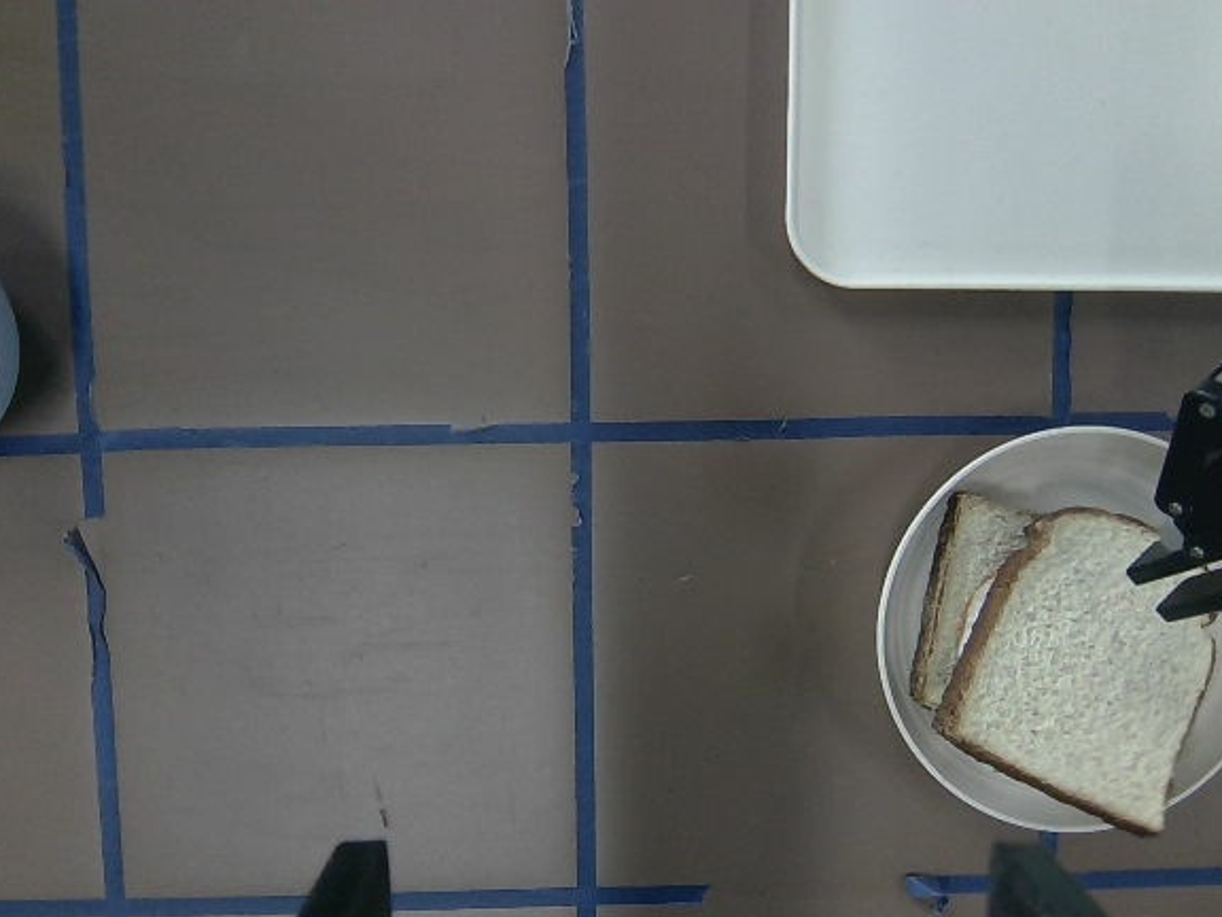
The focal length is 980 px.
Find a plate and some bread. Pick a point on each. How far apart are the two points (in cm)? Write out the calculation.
Plate: pixel (1059, 468), depth: about 48.3 cm
Bread: pixel (1074, 690), depth: about 46.3 cm
Difference across the image: about 10.6 cm
Depth difference = 48.3 - 46.3 = 2.0 cm
Straight-line distance = sqrt(difference across the image^2 + depth difference^2) = sqrt(10.6^2 + 2.0^2) = 10.8 cm
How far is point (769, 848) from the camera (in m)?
0.51
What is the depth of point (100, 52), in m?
0.47
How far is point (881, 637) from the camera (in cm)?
47.0
